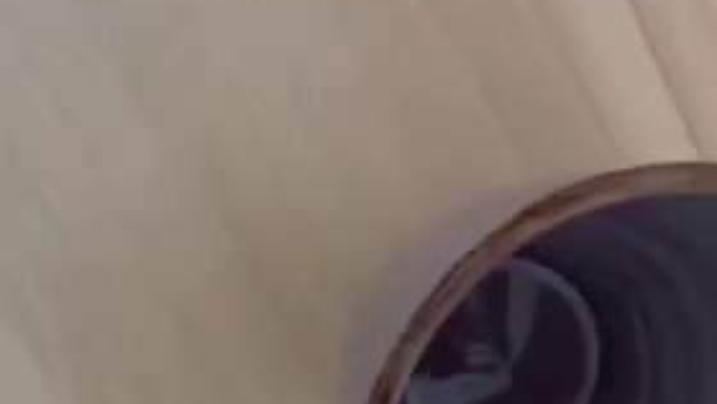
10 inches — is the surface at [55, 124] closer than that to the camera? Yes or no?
yes
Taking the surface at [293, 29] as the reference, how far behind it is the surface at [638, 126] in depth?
6.2 inches
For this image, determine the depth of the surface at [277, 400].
8.0 inches
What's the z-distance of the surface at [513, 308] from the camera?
8.1 inches
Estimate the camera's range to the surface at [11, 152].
7.8 inches
